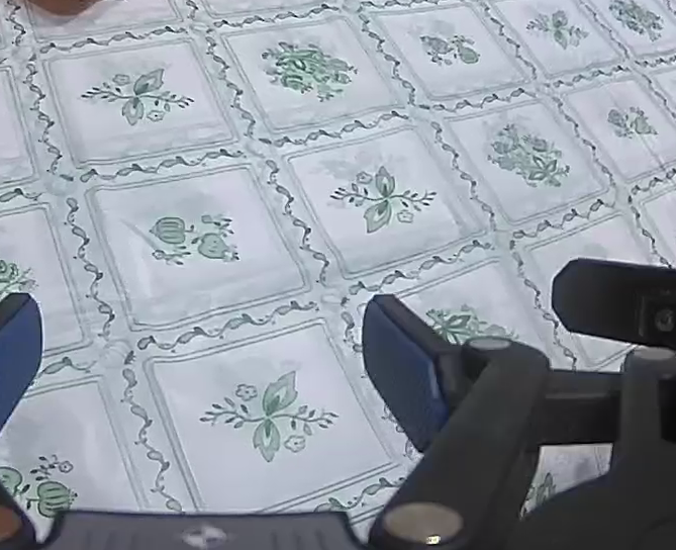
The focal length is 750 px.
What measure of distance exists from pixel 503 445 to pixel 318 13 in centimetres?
39.7

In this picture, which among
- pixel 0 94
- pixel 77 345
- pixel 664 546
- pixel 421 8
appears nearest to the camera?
pixel 664 546

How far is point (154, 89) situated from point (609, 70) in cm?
31.8

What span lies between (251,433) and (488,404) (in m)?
0.22

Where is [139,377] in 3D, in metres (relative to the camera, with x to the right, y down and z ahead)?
(-0.078, 0.043, 0.297)

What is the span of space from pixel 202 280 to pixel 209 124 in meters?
0.09

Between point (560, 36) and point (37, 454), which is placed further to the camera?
point (560, 36)

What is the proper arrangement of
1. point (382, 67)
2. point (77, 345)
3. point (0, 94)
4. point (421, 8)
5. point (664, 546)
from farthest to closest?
point (421, 8) > point (382, 67) > point (0, 94) > point (77, 345) > point (664, 546)

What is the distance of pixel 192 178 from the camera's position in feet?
1.15

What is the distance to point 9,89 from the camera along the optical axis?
1.130 feet

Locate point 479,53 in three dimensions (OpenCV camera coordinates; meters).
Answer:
(0.094, -0.138, 0.464)

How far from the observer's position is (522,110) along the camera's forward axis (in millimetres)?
447

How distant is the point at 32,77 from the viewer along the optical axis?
1.157 ft

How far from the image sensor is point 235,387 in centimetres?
30.9

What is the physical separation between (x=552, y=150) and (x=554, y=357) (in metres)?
0.14

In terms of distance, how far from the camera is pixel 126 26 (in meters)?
0.39

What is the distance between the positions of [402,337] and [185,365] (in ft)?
0.63

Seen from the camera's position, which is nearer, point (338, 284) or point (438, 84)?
point (338, 284)

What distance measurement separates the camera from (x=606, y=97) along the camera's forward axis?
479 millimetres

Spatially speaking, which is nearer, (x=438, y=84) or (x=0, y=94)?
(x=0, y=94)

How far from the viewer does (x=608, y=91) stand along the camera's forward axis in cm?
48.3

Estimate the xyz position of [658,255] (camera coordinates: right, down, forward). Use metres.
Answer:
(0.191, -0.004, 0.421)

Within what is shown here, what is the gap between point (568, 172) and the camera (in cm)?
43.1
